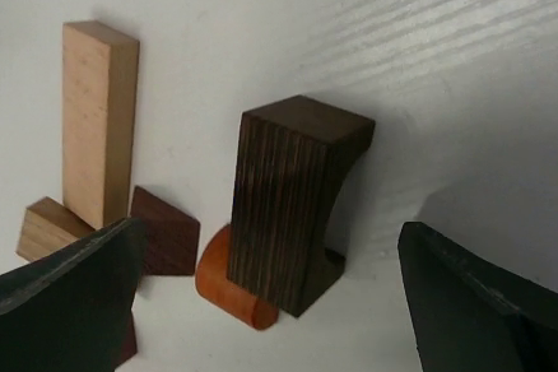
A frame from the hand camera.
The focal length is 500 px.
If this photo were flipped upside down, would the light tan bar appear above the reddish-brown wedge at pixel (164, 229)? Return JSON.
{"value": "no"}
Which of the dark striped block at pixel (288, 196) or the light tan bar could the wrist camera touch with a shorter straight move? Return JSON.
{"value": "the dark striped block"}
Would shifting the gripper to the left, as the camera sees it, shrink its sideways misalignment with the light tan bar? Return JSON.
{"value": "yes"}
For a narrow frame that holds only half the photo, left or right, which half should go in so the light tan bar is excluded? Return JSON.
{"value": "right"}
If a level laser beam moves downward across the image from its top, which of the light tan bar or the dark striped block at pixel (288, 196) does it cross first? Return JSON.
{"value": "the light tan bar"}
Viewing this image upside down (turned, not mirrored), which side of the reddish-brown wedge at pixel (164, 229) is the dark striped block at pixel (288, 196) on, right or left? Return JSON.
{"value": "left"}
